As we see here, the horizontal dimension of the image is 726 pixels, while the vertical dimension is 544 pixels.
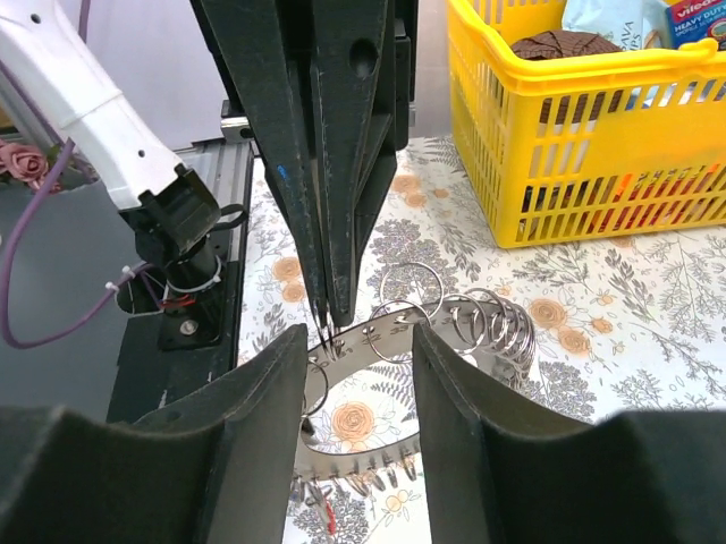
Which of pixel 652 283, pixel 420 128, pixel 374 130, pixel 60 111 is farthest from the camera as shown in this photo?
pixel 420 128

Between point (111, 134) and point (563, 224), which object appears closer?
point (111, 134)

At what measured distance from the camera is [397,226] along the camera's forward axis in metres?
0.59

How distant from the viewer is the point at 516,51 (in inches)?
16.60

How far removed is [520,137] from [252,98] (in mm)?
343

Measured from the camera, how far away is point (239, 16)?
4.61 inches

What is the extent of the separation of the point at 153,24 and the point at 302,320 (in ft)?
1.57

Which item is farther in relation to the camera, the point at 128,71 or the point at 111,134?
the point at 128,71

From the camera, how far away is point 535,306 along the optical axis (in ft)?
1.60

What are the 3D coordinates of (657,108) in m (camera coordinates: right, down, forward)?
(0.260, -0.149, 0.389)

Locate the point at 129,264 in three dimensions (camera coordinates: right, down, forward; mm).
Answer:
(-307, -16, 582)

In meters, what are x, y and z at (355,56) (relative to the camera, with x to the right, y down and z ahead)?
(-0.002, -0.061, 0.123)

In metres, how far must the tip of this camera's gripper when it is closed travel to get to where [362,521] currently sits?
0.28

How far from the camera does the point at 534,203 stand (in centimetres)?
47.6

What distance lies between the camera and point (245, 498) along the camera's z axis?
0.241 feet

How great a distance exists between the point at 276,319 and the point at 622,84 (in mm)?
395

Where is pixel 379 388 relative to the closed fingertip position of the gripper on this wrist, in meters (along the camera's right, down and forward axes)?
(0.017, 0.090, 0.287)

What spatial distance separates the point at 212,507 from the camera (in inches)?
2.40

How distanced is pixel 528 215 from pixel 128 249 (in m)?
0.51

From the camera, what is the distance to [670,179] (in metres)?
0.47

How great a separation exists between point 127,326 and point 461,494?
1.708 feet

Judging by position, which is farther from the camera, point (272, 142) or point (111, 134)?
point (111, 134)

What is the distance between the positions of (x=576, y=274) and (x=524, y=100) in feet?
0.76

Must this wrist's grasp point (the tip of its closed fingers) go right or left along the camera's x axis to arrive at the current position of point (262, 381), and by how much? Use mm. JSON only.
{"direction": "left", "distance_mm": 20}

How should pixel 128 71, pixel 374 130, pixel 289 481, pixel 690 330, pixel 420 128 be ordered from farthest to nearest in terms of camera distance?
pixel 420 128
pixel 128 71
pixel 690 330
pixel 374 130
pixel 289 481

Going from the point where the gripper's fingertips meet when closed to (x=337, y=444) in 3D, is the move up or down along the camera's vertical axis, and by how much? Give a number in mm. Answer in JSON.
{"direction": "down", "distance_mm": 133}

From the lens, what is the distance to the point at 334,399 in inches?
16.99
